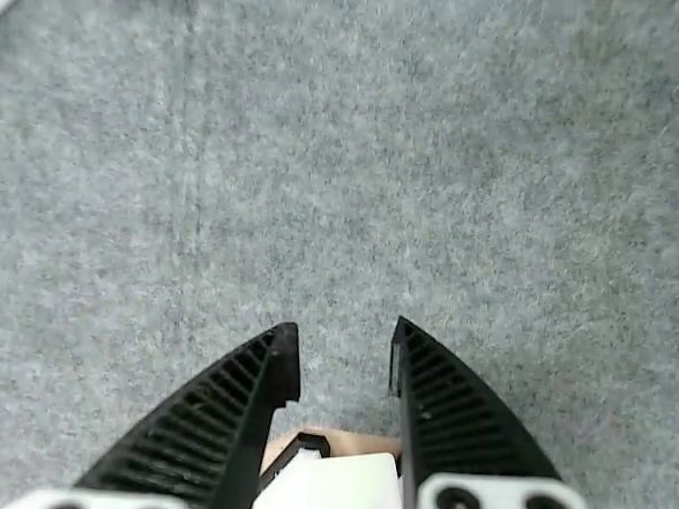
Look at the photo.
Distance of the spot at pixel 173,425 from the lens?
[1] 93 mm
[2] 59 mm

1

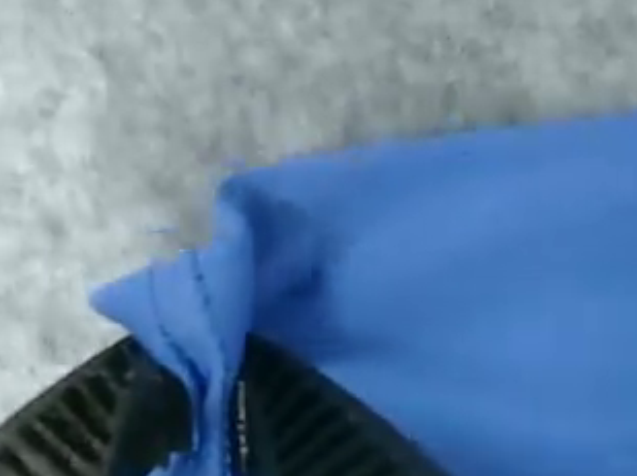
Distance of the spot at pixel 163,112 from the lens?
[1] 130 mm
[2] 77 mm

1

